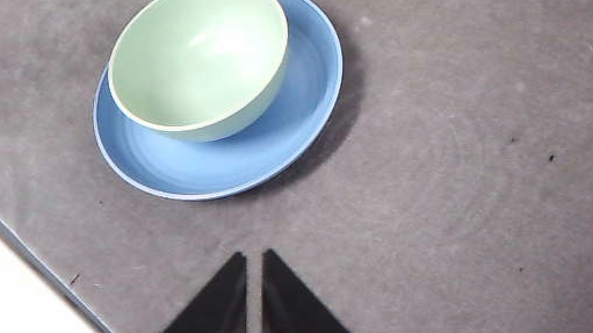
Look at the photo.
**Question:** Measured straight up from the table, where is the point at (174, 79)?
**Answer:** 1.7 cm.

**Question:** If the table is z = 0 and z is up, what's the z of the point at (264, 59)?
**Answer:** 1.9 cm.

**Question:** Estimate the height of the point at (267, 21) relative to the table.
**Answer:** 4.5 cm.

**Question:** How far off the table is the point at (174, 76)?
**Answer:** 1.8 cm.

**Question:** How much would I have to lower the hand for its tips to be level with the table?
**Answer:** 21.2 cm.

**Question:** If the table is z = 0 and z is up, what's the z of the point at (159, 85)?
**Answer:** 2.3 cm.

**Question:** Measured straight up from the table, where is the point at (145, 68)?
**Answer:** 3.5 cm.

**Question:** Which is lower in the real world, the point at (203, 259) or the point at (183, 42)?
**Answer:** The point at (203, 259).

